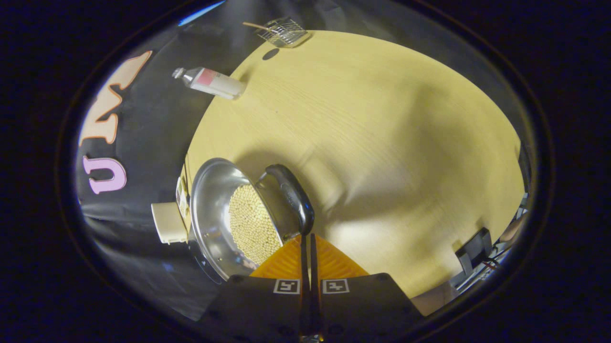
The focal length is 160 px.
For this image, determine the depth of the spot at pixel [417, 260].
12.0 cm
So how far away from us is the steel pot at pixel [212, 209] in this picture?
26.9 cm
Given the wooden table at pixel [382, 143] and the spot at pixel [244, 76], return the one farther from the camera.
the spot at pixel [244, 76]
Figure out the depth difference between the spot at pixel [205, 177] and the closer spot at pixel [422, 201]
10.7 cm
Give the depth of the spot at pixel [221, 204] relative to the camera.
27.5 cm
